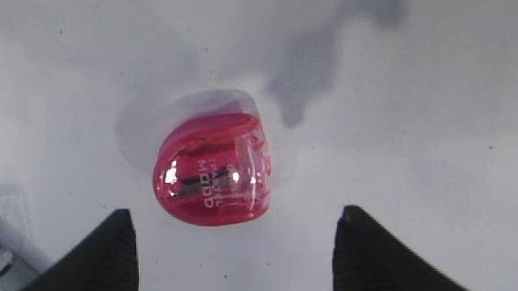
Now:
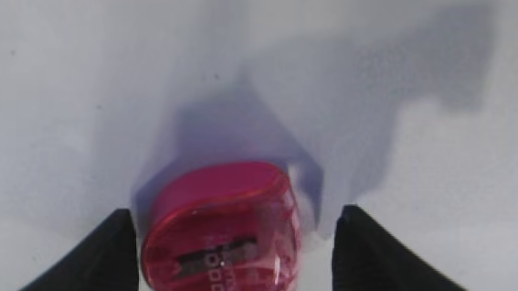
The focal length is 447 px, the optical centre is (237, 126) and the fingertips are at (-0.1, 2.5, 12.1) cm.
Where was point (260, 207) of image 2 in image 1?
[239, 139]
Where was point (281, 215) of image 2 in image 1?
[255, 146]
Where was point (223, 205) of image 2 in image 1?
[211, 137]
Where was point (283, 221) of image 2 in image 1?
[257, 151]
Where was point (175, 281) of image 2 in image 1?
[178, 200]
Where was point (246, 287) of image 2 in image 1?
[231, 202]
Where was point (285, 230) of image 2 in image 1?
[258, 157]
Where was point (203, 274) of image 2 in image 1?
[198, 193]
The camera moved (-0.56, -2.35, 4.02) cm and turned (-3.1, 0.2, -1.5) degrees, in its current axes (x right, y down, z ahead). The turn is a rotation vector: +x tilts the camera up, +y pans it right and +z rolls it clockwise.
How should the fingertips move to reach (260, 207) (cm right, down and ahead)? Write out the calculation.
Match in image 1: (239, 139)
Lens distortion: small
With the camera's turn undone = (239, 139) rotated by (3.1, -0.2, 1.5) degrees = (237, 115)
Shift in y = 115 - 207 = -92 px
Pixels from centre = 115 - 126 = -11 px
Depth = (focal length * move down - pixels from centre * move ahead) / shift = (447 * (-2.35) - (-11) * 4.02) / (-92) = (-1050.45 - (-44.22)) / (-92) = -1006.23 / (-92) = 10.9 cm
Right of the camera = (x - centre x) * depth / focal length = (260 - 237) * 10.9 / 447 = 0.6 cm
Down from the camera = (y - centre y) * depth / focal length = (207 - 126) * 10.9 / 447 = 2.0 cm
From the fingertips = (right, down, depth) - fingertips = (0.6, 2.0, 10.9) - (-0.1, 2.5, 12.1) = (0.7, -0.5, -1.2) cm
Between the fingers? yes
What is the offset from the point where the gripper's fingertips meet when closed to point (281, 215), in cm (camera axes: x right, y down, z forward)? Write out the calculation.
Match in image 1: (255, 146)
Lens distortion: small
With the camera's turn undone = (255, 146) rotated by (3.1, -0.2, 1.5) degrees = (253, 122)
Shift in y = 122 - 215 = -93 px
Pixels from centre = 122 - 126 = -4 px
Depth = (focal length * move down - pixels from centre * move ahead) / shift = (447 * (-2.35) - (-4) * 4.02) / (-93) = (-1050.45 - (-16.08)) / (-93) = -1034.37 / (-93) = 11.1 cm
Right of the camera = (x - centre x) * depth / focal length = (281 - 237) * 11.1 / 447 = 1.1 cm
Down from the camera = (y - centre y) * depth / focal length = (215 - 126) * 11.1 / 447 = 2.2 cm
From the fingertips = (right, down, depth) - fingertips = (1.1, 2.2, 11.1) - (-0.1, 2.5, 12.1) = (1.2, -0.3, -1.0) cm
Between the fingers? yes
